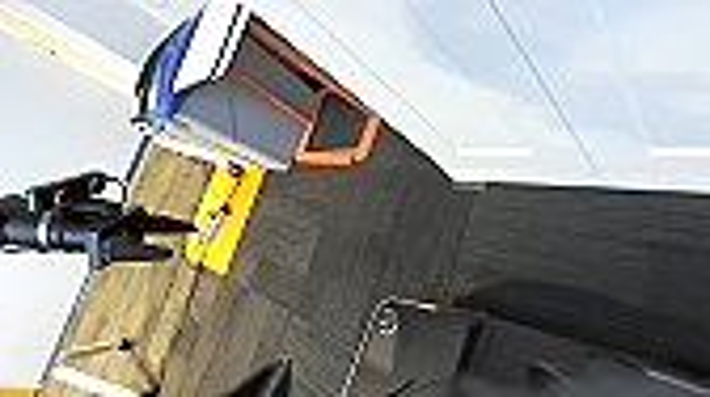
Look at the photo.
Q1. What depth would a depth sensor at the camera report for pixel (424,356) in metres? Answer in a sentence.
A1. It's roughly 0.751 metres from the lens.

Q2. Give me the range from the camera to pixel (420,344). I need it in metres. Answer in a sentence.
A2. The depth is 0.769 metres.

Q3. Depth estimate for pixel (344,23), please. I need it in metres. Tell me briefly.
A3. 0.620 metres, roughly.

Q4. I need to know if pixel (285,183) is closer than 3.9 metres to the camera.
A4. Yes.

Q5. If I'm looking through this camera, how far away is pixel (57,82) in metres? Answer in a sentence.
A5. It's 1.715 metres away.

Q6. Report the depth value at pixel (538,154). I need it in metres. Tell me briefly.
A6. 0.843 metres, roughly.

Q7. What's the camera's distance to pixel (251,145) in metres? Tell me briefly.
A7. Maybe 1.566 metres.

